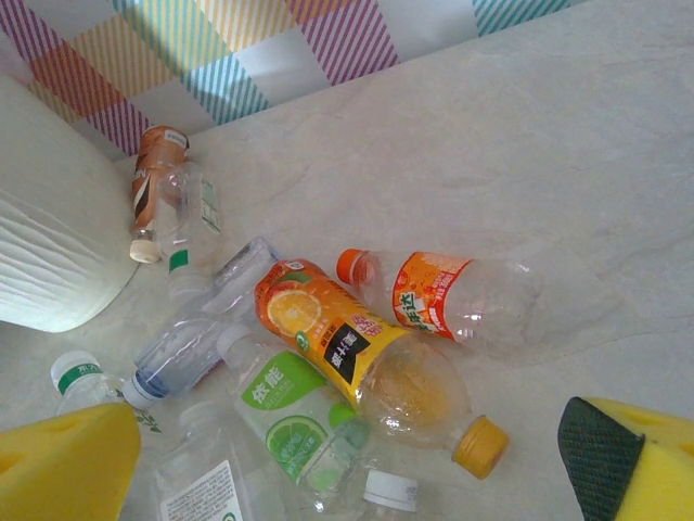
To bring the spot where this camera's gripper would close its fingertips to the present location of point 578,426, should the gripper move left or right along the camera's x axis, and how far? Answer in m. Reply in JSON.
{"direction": "right", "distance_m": 0.046}

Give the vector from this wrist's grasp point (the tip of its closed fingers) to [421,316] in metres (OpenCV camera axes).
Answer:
(0.051, 0.001, 0.188)

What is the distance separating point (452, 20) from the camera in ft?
1.445

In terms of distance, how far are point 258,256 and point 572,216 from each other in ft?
0.817

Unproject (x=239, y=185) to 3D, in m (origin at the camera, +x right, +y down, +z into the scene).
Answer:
(-0.121, -0.090, 0.500)

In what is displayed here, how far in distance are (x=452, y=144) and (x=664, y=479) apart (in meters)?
0.362

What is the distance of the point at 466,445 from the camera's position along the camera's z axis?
0.772ft

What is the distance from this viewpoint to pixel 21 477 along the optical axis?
0.063m

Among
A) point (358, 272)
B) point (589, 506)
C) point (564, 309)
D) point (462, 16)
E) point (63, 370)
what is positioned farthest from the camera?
point (462, 16)

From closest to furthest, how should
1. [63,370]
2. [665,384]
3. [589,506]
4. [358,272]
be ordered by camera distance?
[589,506] → [665,384] → [358,272] → [63,370]

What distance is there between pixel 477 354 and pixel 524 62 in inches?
11.21

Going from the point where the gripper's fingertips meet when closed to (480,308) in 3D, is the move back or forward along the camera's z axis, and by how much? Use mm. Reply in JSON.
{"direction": "forward", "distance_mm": 165}

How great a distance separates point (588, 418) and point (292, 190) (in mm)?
403

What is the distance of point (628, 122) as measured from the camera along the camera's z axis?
32.9cm

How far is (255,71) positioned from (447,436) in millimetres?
454

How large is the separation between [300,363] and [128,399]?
17.4cm

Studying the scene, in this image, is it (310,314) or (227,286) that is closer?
(310,314)

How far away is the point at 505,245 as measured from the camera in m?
0.326

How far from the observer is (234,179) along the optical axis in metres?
0.508

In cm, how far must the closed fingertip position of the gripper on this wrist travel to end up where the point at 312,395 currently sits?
19.5

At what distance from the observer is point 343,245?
1.288ft

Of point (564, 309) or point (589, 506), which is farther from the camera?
point (564, 309)

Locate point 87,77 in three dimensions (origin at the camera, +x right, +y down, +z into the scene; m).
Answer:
(-0.322, -0.233, 0.534)

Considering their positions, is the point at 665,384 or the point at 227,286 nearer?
the point at 665,384

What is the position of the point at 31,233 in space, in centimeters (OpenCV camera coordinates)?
(-29.8, -2.7, 40.5)

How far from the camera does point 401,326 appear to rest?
0.305 meters

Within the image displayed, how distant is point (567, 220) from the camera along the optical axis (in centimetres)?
31.4
